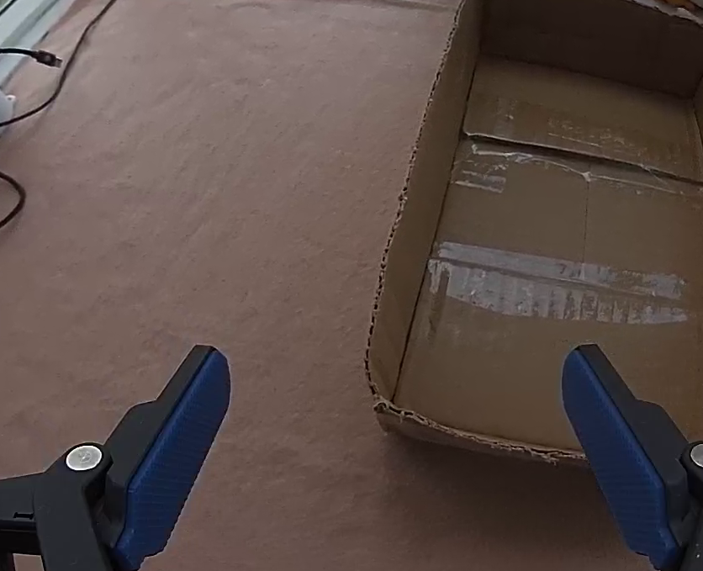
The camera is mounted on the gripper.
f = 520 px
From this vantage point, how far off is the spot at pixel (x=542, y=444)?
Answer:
About 0.204 metres.
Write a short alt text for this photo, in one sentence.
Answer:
A gripper reaches over a brownish surface beside a cardboard box, with black cables off to the left.
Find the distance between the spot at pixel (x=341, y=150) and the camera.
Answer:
About 0.290 metres.
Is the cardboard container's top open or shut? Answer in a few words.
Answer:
It is open.
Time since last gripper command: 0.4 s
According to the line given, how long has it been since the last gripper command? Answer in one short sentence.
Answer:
It has been 0.4 s since the last gripper command.
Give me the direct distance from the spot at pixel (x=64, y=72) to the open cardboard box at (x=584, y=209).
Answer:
About 0.403 metres.
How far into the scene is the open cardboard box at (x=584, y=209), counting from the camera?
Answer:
About 0.252 metres.
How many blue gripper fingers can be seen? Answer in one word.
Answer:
Two
